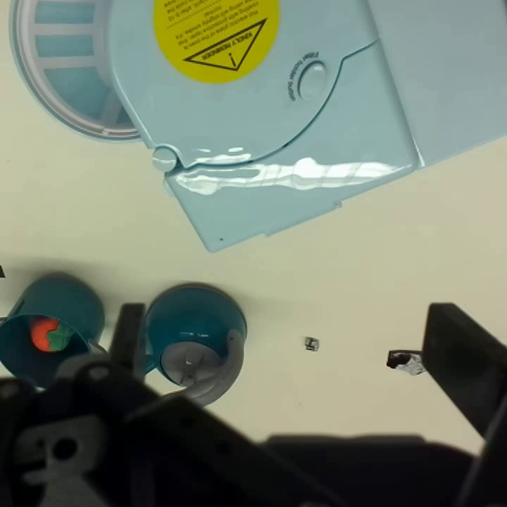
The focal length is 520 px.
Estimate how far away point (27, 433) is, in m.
0.100
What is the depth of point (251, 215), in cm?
32.5
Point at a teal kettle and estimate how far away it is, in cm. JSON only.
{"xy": [190, 317], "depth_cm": 57.2}
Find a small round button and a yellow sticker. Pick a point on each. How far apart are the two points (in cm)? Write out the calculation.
Small round button: pixel (312, 81), depth: about 28.0 cm
Yellow sticker: pixel (216, 36), depth: about 27.5 cm
Gap across the image: about 5.7 cm
Depth gap = 28.0 - 27.5 = 0.5 cm
Distance = sqrt(gap across the image^2 + depth gap^2) = sqrt(5.7^2 + 0.5^2) = 5.7 cm
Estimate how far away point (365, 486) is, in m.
0.085
